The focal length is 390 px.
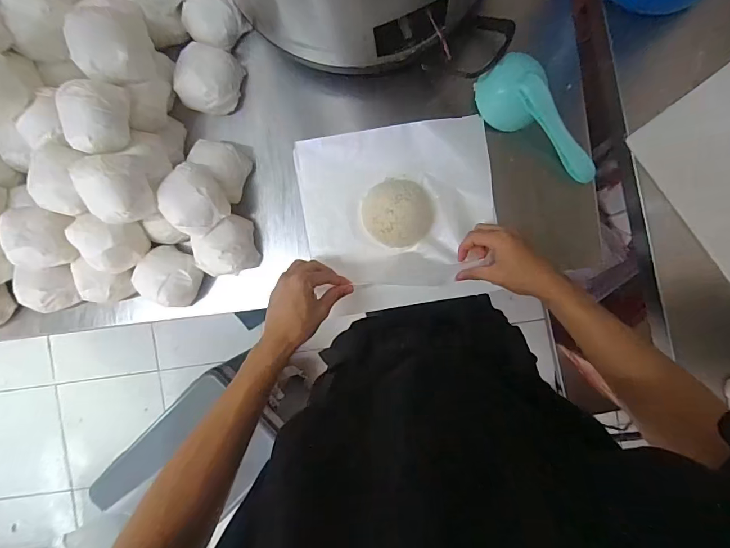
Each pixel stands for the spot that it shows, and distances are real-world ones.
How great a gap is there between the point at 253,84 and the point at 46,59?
0.892 feet

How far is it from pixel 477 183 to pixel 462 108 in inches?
4.54

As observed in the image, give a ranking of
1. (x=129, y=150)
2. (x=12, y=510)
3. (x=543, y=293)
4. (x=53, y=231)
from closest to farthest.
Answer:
(x=543, y=293) → (x=129, y=150) → (x=53, y=231) → (x=12, y=510)

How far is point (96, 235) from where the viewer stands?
0.520 m

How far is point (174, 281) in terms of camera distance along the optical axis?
1.823ft

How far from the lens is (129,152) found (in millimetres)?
491

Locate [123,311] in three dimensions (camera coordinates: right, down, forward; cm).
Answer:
(-36.5, 5.7, 62.3)

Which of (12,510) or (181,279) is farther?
(12,510)

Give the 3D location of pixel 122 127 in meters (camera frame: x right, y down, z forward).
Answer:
(-0.295, -0.180, 0.492)

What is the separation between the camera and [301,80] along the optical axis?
1.843 ft

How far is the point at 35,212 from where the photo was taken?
0.534m

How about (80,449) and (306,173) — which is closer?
(306,173)

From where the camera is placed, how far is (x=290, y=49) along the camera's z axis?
0.532 metres

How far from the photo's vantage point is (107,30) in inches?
18.35

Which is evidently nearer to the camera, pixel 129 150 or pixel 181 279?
pixel 129 150

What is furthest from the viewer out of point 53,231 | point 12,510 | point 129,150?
point 12,510

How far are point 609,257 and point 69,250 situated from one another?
0.788 metres

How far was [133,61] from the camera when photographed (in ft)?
1.591

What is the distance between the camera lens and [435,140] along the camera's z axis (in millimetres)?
531

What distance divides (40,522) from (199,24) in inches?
77.84

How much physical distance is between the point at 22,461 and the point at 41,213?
174.3cm

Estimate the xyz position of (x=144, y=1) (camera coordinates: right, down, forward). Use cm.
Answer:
(-28.6, -35.7, 51.7)

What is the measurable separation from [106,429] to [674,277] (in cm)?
194.1
